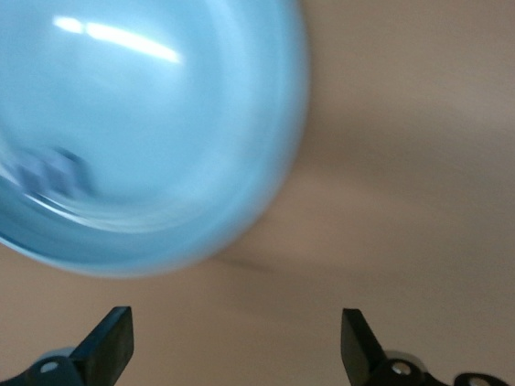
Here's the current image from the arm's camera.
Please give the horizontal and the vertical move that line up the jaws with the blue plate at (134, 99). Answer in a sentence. Aiming the tool tip at the blue plate at (134, 99) without moving forward requires 53 mm left and 109 mm up.
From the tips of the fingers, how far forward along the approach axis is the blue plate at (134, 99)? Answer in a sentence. The gripper's remaining advance to be level with the blue plate at (134, 99) is 25 mm.
